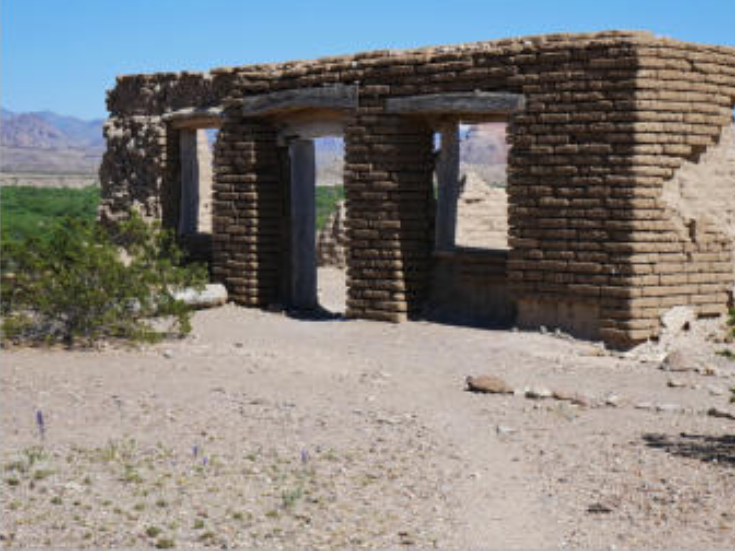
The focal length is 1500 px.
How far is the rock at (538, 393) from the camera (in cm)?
1171.0
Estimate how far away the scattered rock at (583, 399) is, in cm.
1147.4
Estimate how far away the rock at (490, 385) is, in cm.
1209.9
